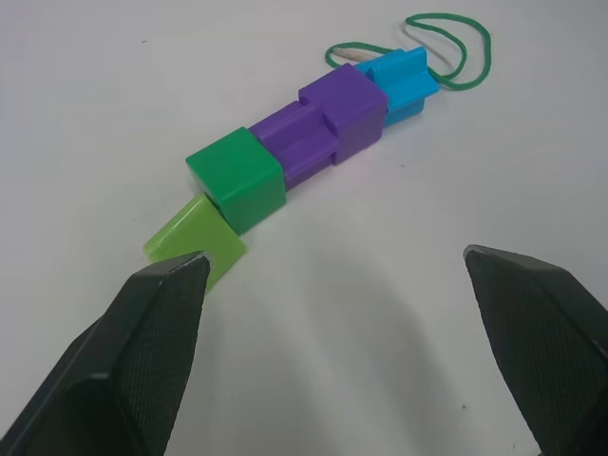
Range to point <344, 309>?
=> 14.4 cm
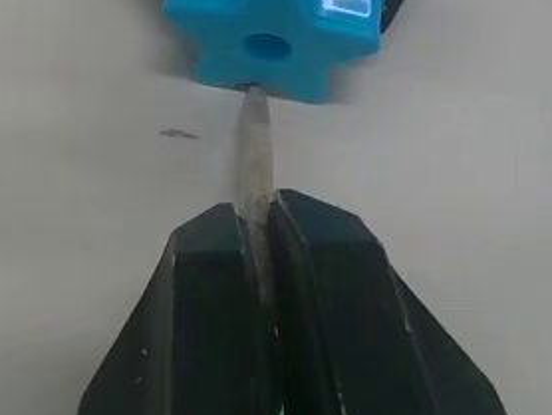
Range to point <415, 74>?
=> 13.7 cm
